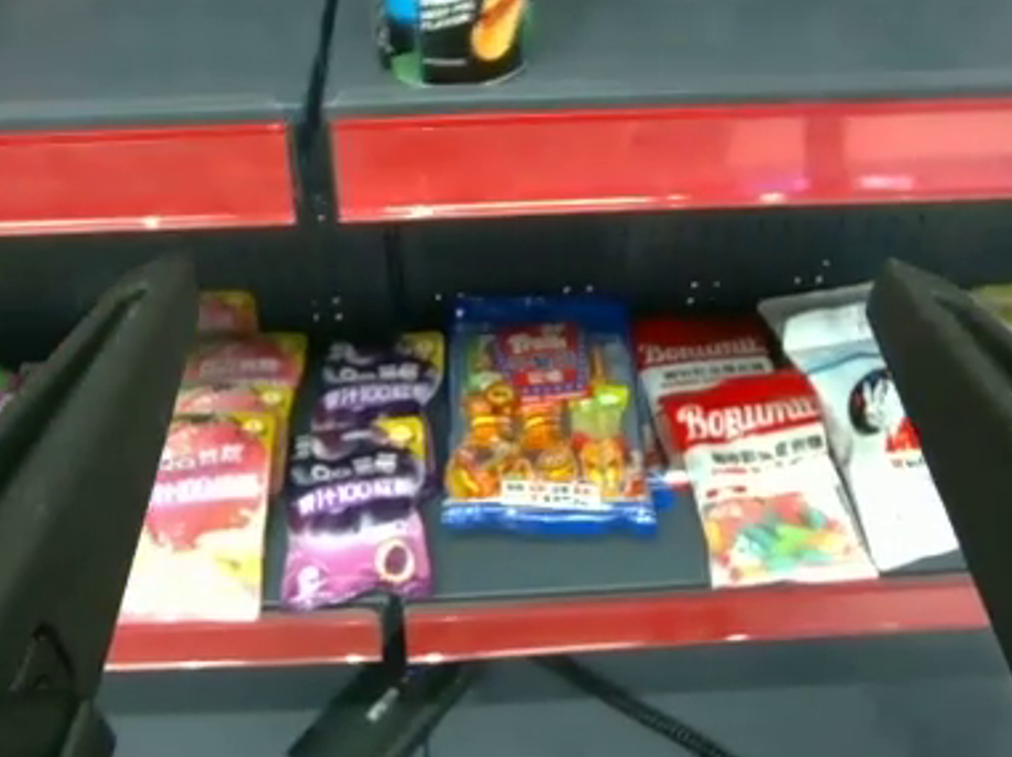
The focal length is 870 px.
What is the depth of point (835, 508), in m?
0.655
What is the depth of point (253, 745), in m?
0.914
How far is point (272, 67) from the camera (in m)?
0.359
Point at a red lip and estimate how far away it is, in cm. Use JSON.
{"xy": [689, 152], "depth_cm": 33.8}
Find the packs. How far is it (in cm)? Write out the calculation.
Location: (545, 405)
Opposite edges: (452, 415), (636, 415)
Size in pixels = 636 − 452 = 184 px
Real size ≈ 14.8 cm
Depth = focal length × real size ÷ size in pixels = 870 × 14.8 ÷ 184 = 70.0 cm
